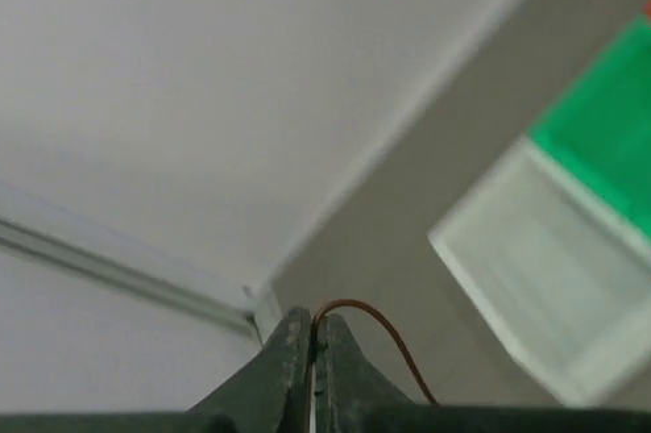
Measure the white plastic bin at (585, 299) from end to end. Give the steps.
Physical size ≈ 19.1 cm
Endpoints: (468, 193), (649, 360)
Apparent size = √((649 - 468)² + (360 - 193)²) = 246 px
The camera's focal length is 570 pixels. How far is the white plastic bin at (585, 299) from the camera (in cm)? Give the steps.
Distance from the camera = focal length × physical size / apparent size = 570 × 19.1 / 246 = 44.3 cm
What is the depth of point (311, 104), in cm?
69.6
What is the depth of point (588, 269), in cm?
47.6
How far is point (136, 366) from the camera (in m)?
0.654
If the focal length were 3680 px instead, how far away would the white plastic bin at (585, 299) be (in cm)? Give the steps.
Distance from the camera = focal length × physical size / apparent size = 3680 × 19.1 / 246 = 285.7 cm
